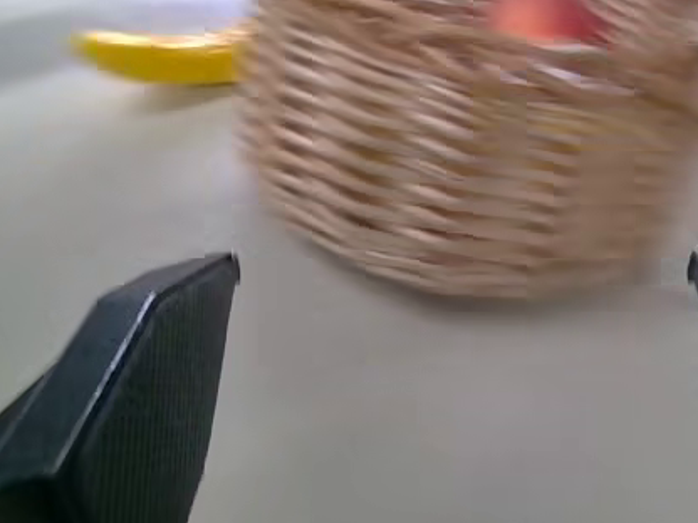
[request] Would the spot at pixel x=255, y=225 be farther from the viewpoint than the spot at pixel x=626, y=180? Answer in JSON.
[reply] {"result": true}
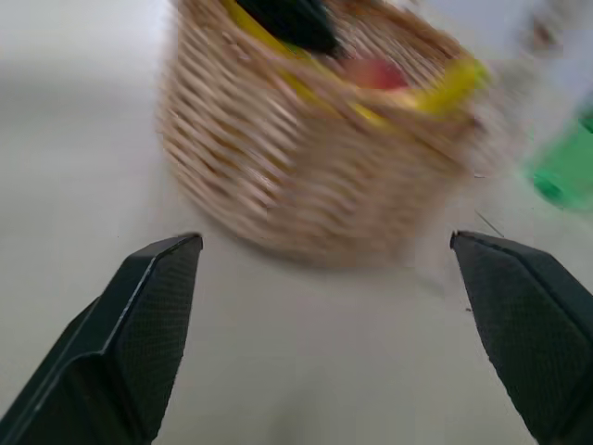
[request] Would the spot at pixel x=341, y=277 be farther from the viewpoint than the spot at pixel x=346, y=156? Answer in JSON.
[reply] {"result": true}
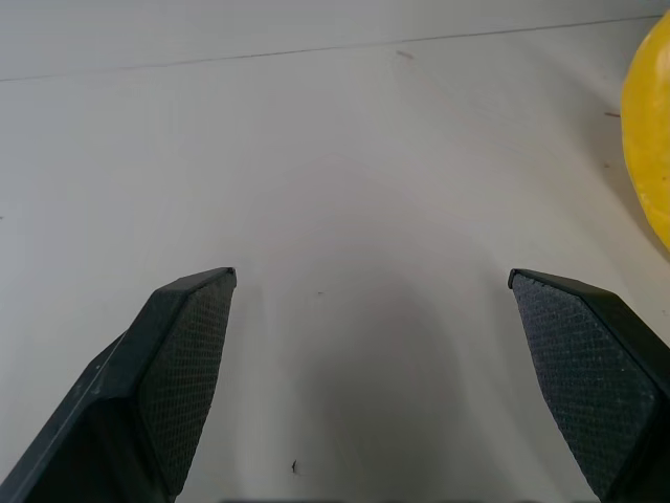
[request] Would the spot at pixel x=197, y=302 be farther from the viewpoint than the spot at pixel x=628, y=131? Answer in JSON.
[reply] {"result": false}
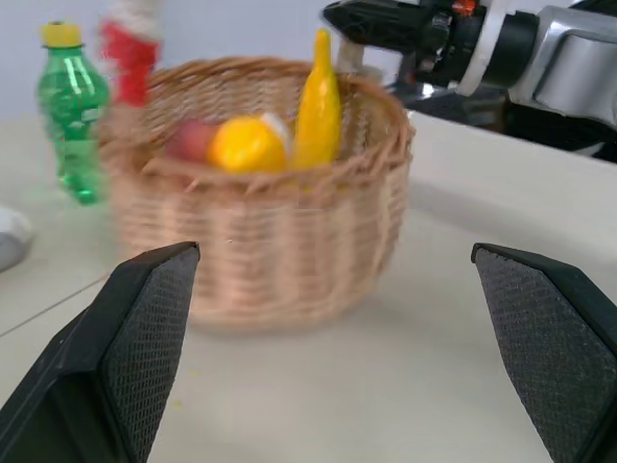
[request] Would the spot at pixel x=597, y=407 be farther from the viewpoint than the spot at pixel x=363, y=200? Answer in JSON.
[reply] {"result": false}
